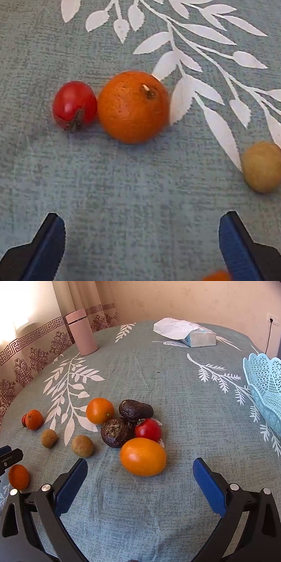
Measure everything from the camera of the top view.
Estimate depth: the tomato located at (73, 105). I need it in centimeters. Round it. That's 16 cm.
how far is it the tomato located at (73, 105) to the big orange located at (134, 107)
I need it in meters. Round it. They're about 0.03 m apart.
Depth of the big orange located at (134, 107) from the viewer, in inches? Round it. That's 6 in.
